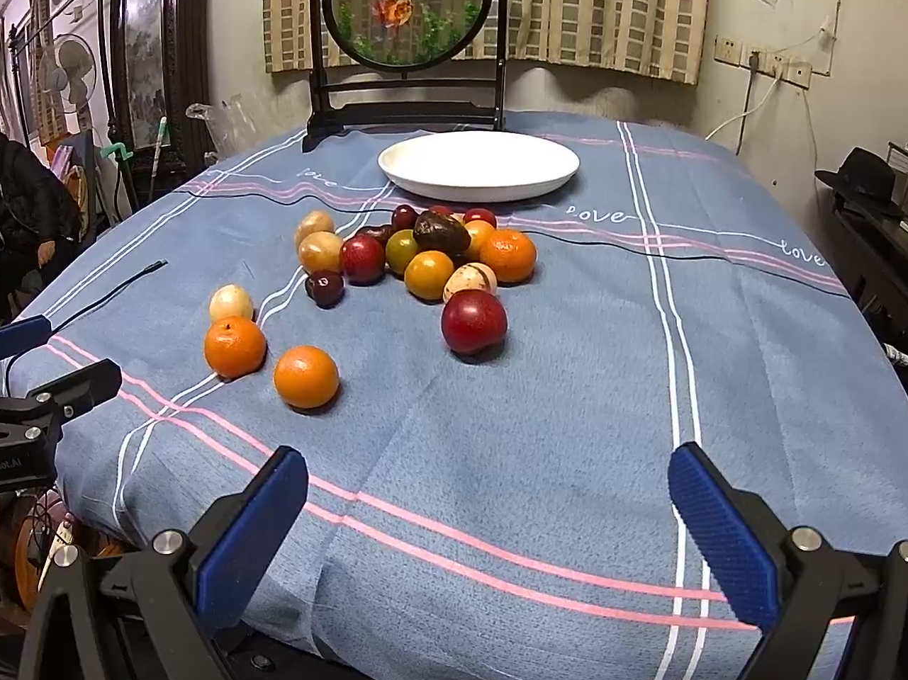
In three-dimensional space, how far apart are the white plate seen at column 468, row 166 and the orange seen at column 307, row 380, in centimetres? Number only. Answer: 42.3
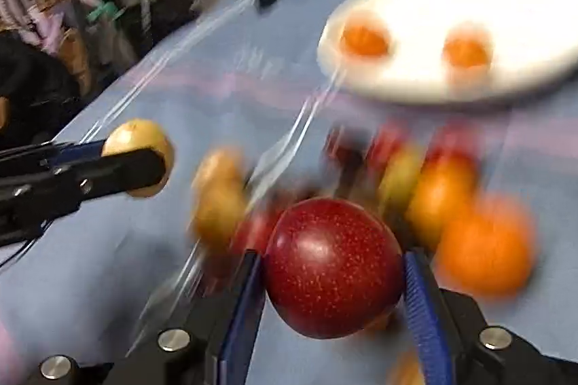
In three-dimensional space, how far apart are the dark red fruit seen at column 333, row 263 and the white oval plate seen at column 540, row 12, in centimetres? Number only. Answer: 34.6
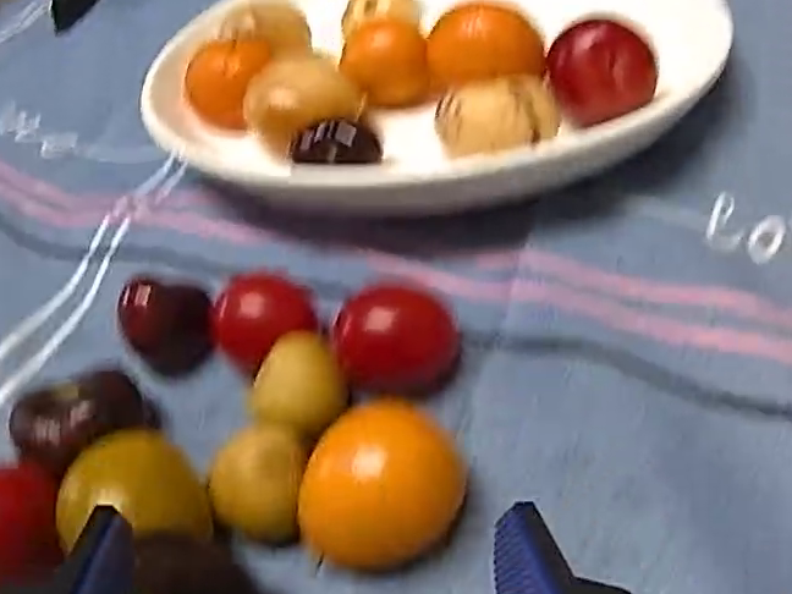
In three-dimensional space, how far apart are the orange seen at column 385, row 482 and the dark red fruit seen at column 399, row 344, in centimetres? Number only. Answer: 4.6
